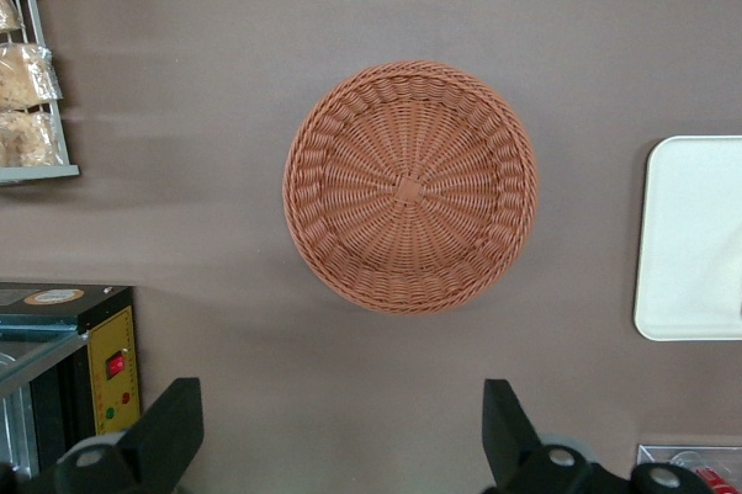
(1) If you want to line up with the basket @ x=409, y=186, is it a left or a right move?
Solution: right
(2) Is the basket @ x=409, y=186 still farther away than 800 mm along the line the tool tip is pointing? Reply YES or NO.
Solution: NO.
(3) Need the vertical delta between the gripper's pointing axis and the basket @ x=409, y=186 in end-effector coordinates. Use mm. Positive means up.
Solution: 38
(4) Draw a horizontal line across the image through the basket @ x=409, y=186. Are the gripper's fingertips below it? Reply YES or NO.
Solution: YES.
